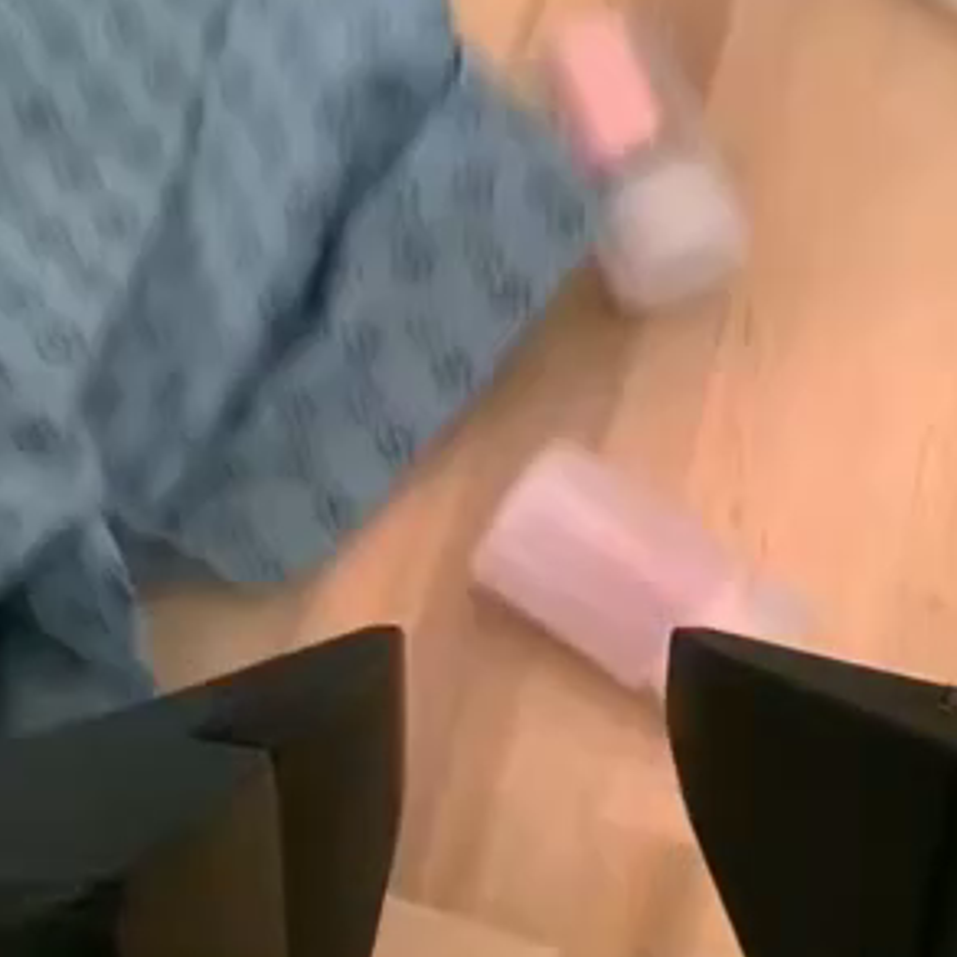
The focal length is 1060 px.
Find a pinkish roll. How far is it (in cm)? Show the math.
Location: (596, 560)
Edges: (586, 655), (680, 517)
Apparent size = √((680 − 586)² + (655 − 517)²) = 167 px
True size ≈ 3.2 cm
Distance from the camera = focal length × true size ÷ apparent size = 1060 × 3.2 ÷ 167 = 20.3 cm
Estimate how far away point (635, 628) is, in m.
0.200
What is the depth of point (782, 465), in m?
0.238
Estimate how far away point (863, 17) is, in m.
0.281
